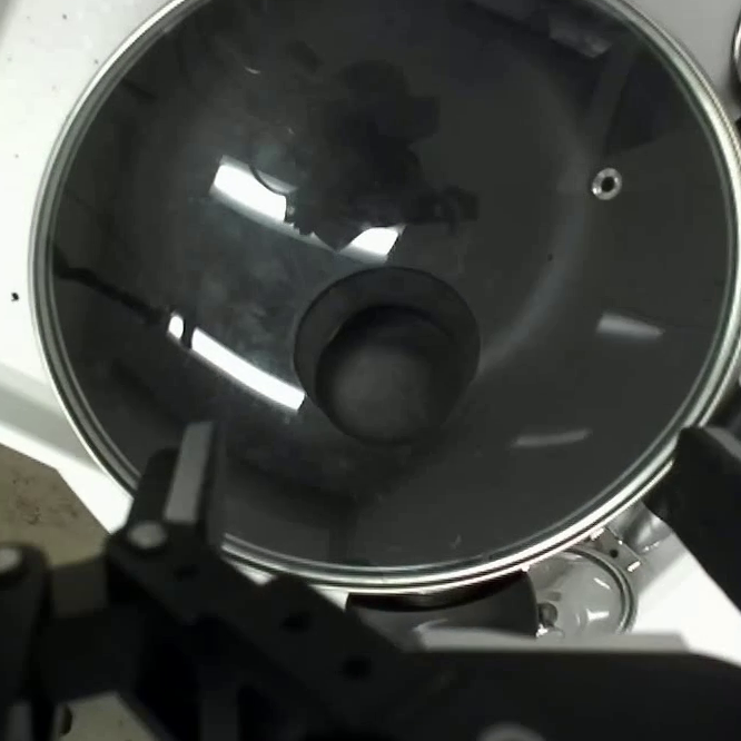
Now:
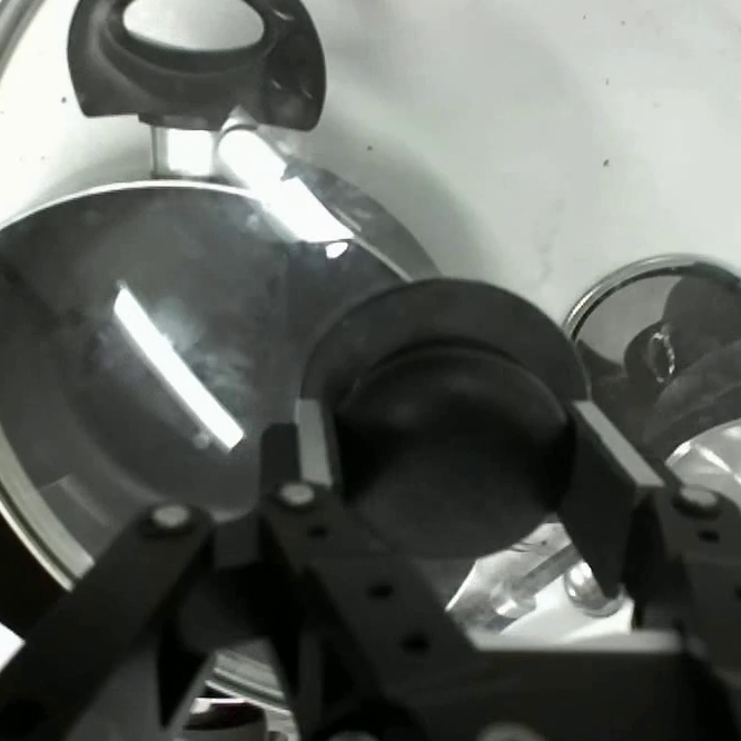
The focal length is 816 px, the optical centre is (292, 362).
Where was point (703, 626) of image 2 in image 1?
on the gripper
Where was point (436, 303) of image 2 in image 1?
moved
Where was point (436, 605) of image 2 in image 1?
on the gripper
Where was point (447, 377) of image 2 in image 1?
moved
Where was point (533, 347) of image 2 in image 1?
moved
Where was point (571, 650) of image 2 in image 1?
on the gripper
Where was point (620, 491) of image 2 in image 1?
on the gripper
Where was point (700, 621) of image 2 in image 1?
on the gripper
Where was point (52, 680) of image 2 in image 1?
on the gripper
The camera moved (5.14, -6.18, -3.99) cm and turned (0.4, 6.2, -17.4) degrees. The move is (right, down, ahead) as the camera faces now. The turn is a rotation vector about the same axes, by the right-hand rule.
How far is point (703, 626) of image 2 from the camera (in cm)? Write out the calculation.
In image 1: it moves with the camera, so can't triangulate
Estimated depth ≈ 9.2 cm
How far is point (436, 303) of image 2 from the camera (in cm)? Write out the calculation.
In image 1: it moved, so can't triangulate
Estimated depth ≈ 17.0 cm
